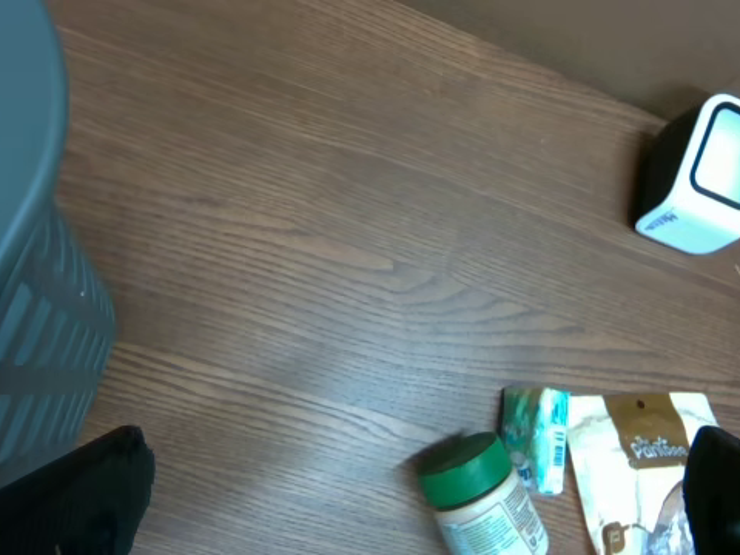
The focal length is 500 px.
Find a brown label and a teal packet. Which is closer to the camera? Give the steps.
Brown label: pixel (645, 415), depth ≈ 43.8 cm
Teal packet: pixel (535, 406), depth ≈ 37.8 cm
Comparison: 37.8 < 43.8
Closer to the camera: teal packet
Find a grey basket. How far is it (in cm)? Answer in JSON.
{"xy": [8, 318], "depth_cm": 17.3}
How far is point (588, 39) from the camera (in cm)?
48.0
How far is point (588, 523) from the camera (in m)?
0.41
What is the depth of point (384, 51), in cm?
47.0
